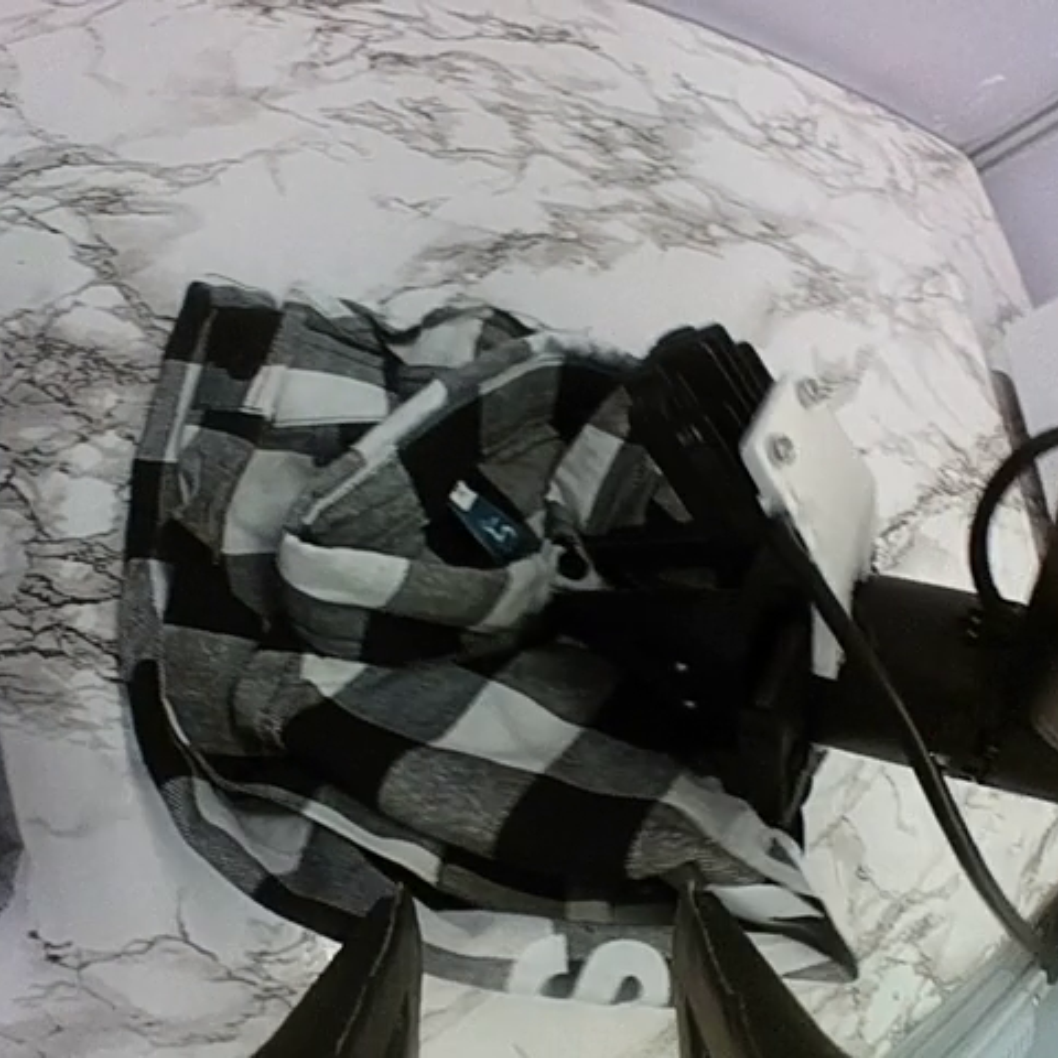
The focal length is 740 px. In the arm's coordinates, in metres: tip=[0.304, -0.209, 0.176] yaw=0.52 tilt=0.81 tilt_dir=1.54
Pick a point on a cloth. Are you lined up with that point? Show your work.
Cloth: at (362, 721)
Spot straight below the gripper: (362, 831)
Error right in the picture: about 0.006 m
Error up in the picture: about 0.029 m
Picture right, in the arm's axes = (cos(yaw), sin(yaw)) = (cos(0.52), sin(0.52)) = (0.868, 0.497)
Picture up, in the arm's axes = (-sin(yaw), cos(yaw)) = (-0.497, 0.868)
Move = error right * picture right + error up * picture up = 0.006 * (0.868, 0.497) + 0.029 * (-0.497, 0.868) = (-0.009, 0.028) m
New position = tip + move = (0.304, -0.209) + (-0.009, 0.028) = (0.295, -0.181) m
Length of the move = sqrt((-0.009)^2 + 0.028^2) = 0.029 m
Lined up (within 0.02 m)? 0.029 >= 0.02, so no
